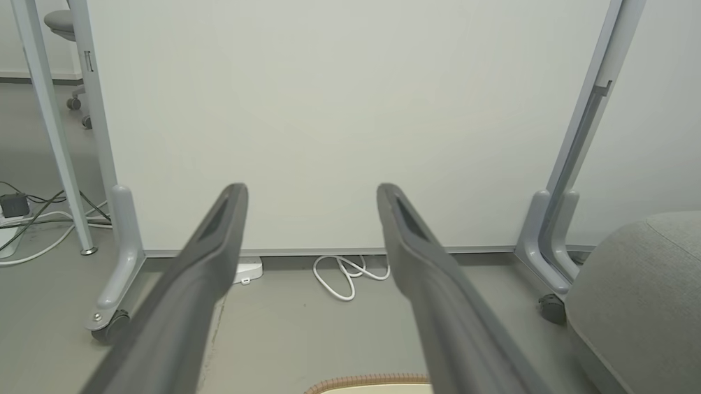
**Question:** Find the depth of point [404, 342]. Roughly is fine.
**Answer:** 28 inches

**Question:** Give me the depth of point [138, 127]. Roughly is fine.
**Answer:** 24 inches

**Question:** What's the distance from my viewpoint to point [395, 163]? Roughly is fine.
**Answer:** 29 inches

**Question:** Find how much deeper point [328, 261] is than point [107, 302] in this image. Roughly is fine.
**Answer:** 11 inches

**Question:** Find the distance between point [345, 47] and the camera. Roughly is fine.
**Answer:** 24 inches

**Question:** please estimate depth for point [135, 54]
Roughly is fine.
**Answer:** 22 inches

**Question:** Point [135, 54] is how far from point [345, 47]? Roughly is fine.
**Answer:** 15 inches

